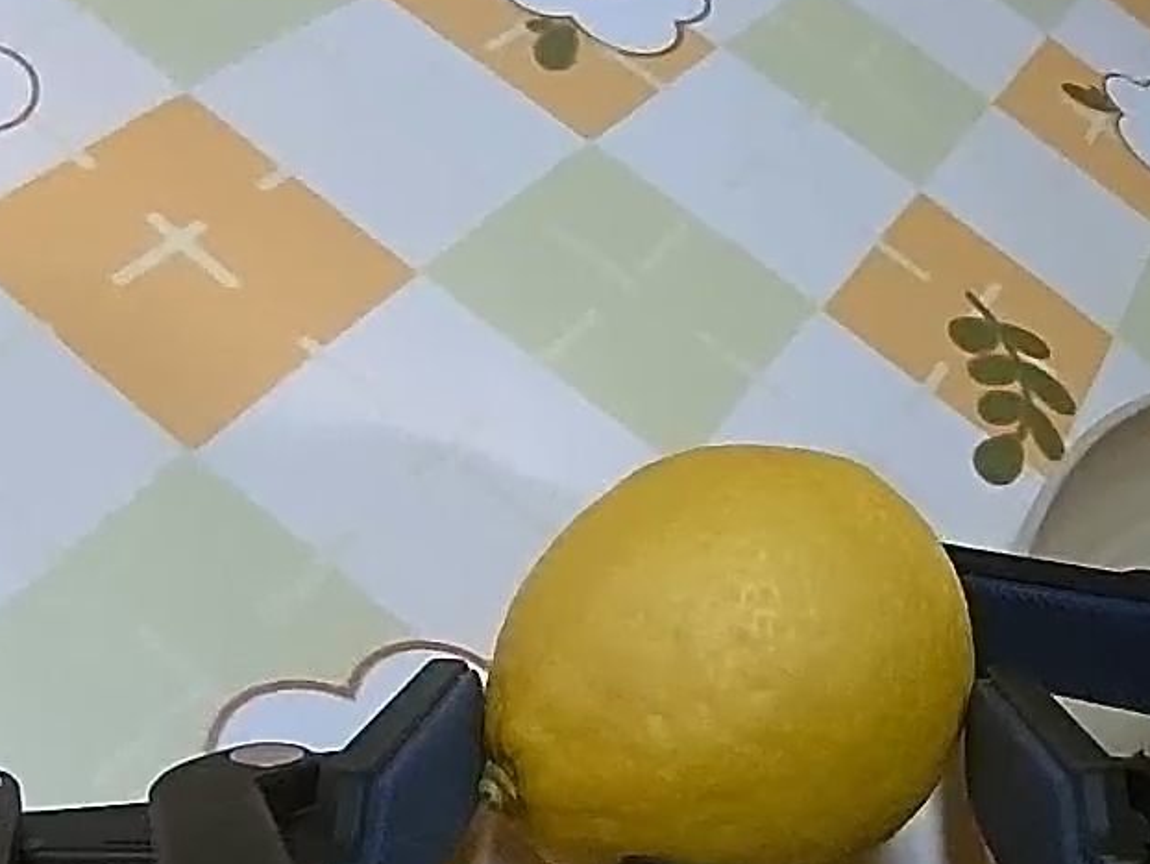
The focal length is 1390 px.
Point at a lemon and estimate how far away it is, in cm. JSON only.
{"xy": [734, 663], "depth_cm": 13.7}
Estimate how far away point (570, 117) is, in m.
0.268
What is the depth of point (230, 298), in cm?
20.5
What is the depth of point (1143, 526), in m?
0.241
